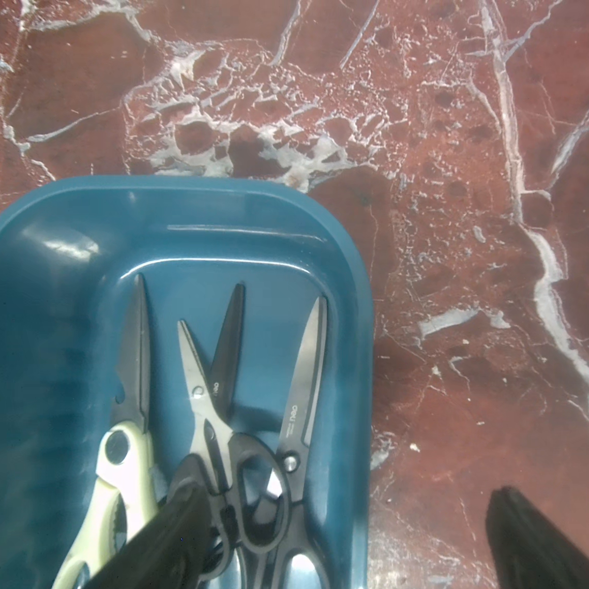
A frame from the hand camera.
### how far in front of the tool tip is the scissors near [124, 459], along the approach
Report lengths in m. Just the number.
0.060

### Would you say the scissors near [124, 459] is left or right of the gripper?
left

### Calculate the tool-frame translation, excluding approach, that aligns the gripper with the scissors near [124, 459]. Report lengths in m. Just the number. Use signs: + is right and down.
[-0.111, 0.054]

